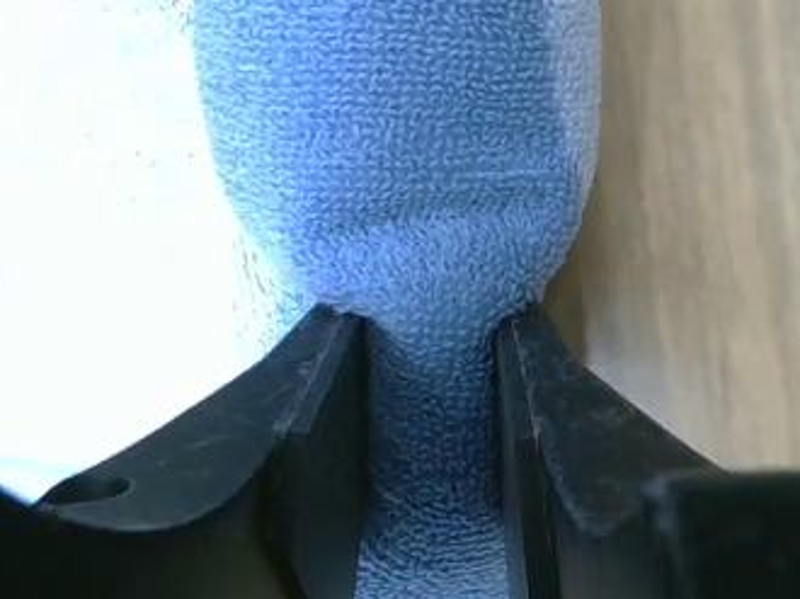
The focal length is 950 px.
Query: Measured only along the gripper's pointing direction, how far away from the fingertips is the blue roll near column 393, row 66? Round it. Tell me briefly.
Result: About 1cm along the axis.
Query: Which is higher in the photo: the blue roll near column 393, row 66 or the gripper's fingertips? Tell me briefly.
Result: In the photo, the blue roll near column 393, row 66 appears higher than the gripper's fingertips.
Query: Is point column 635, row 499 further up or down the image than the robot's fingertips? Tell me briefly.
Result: In the image, point column 635, row 499 appears further down.
